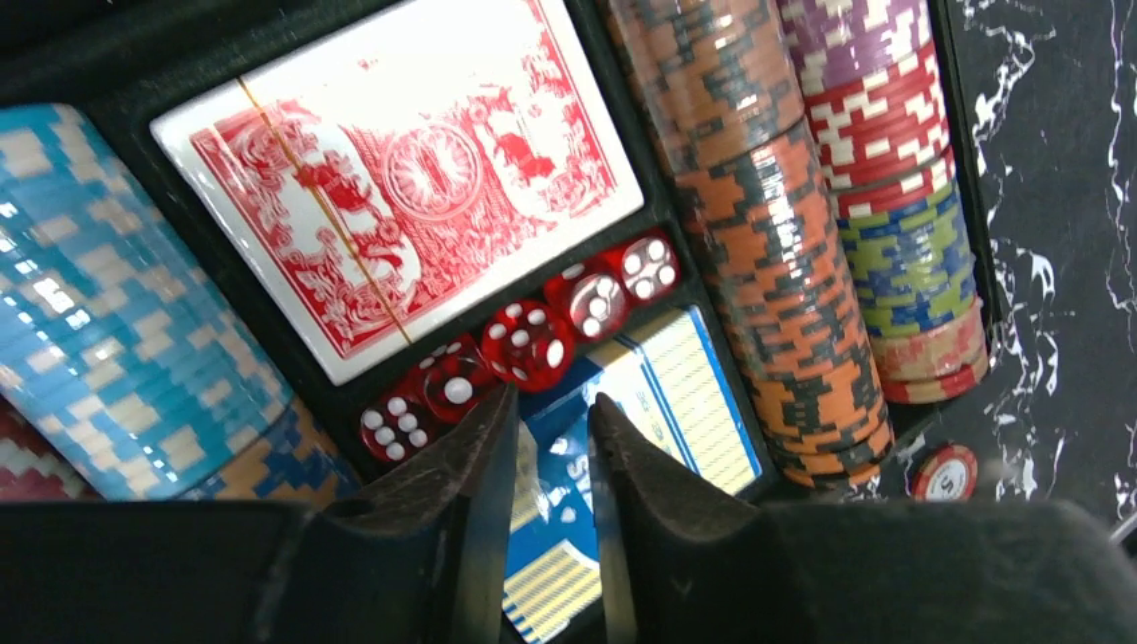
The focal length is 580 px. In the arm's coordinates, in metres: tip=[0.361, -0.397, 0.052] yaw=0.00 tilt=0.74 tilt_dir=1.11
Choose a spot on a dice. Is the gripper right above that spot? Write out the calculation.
Dice: pixel (523, 342)
Going straight down, the gripper lands at: (545, 393)
Offset right in the picture: about -0.006 m
Offset up in the picture: about 0.015 m
Picture right, in the arm's axes = (cos(yaw), sin(yaw)) = (cos(0.00), sin(0.00)) = (1.000, 0.000)
Picture up, in the arm's axes = (-sin(yaw), cos(yaw)) = (0.000, 1.000)
Move = offset right * picture right + offset up * picture up = -0.006 * (1.000, 0.000) + 0.015 * (0.000, 1.000) = (-0.006, 0.015) m
Goal = tip + move = (0.361, -0.397) + (-0.006, 0.015) = (0.355, -0.382) m
Distance to move = sqrt((-0.006)^2 + 0.015^2) = 0.016 m
Lined up (within 0.02 m)? 0.016 < 0.02, so yes
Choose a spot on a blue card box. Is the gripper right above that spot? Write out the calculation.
Blue card box: pixel (671, 389)
Going straight down, the gripper lands at: (545, 393)
Offset right in the picture: about 0.038 m
Offset up in the picture: about -0.003 m
Picture right, in the arm's axes = (cos(yaw), sin(yaw)) = (cos(0.00), sin(0.00)) = (1.000, 0.000)
Picture up, in the arm's axes = (-sin(yaw), cos(yaw)) = (0.000, 1.000)
Move = offset right * picture right + offset up * picture up = 0.038 * (1.000, 0.000) + (-0.003) * (0.000, 1.000) = (0.038, -0.003) m
Goal = tip + move = (0.361, -0.397) + (0.038, -0.003) = (0.399, -0.400) m
Distance to move = sqrt(0.038^2 + (-0.003)^2) = 0.038 m
Lined up (within 0.02 m)? 0.038 >= 0.02, so no
